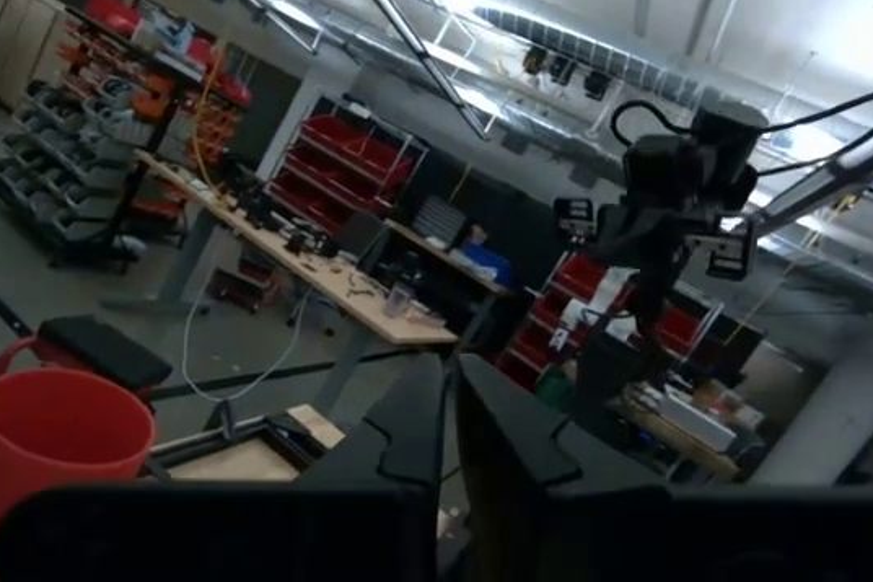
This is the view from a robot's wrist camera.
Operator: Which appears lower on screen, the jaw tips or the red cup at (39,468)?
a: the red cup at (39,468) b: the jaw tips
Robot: a: the red cup at (39,468)
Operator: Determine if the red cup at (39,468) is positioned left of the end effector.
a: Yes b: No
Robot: a: Yes
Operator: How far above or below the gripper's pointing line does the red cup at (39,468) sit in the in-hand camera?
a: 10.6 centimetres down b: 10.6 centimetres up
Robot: a: 10.6 centimetres down
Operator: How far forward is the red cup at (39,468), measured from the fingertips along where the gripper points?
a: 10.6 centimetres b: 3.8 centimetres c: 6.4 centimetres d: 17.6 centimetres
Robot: a: 10.6 centimetres
